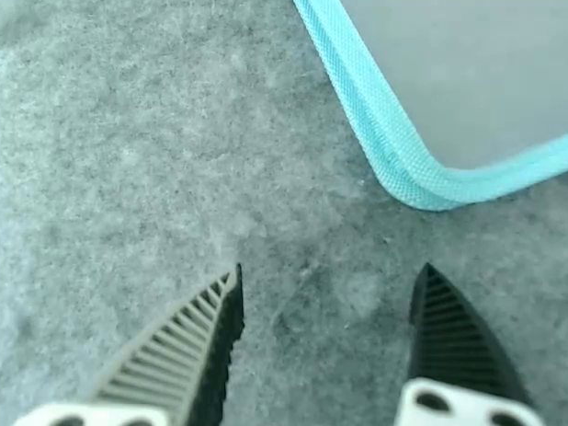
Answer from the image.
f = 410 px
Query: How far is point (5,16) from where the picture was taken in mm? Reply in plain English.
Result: Roughly 197 mm.
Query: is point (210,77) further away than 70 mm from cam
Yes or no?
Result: yes
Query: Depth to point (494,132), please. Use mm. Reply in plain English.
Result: It's roughly 156 mm from the lens.
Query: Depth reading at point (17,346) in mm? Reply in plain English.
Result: Estimated at 160 mm.
